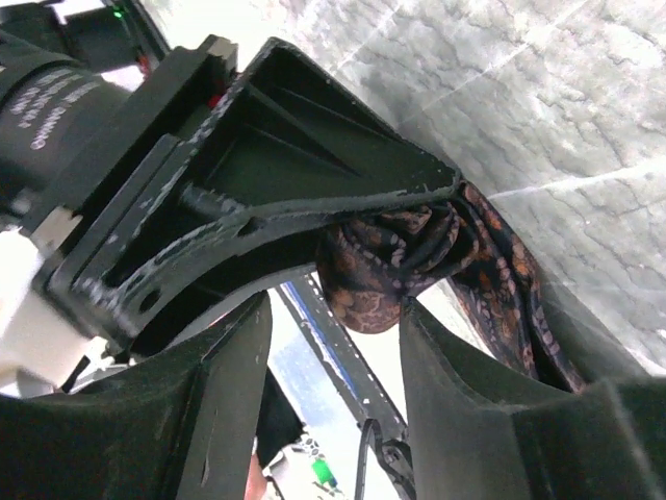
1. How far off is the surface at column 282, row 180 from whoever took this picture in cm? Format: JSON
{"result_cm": 14.2}
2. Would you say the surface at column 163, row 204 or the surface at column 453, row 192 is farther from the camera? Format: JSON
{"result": "surface at column 453, row 192"}
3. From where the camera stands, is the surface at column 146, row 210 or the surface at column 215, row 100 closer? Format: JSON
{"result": "surface at column 146, row 210"}
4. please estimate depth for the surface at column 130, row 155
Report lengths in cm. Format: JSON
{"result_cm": 12.5}
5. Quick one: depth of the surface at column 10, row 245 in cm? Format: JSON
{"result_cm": 11.3}
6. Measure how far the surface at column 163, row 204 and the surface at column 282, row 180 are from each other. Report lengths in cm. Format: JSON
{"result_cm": 3.9}
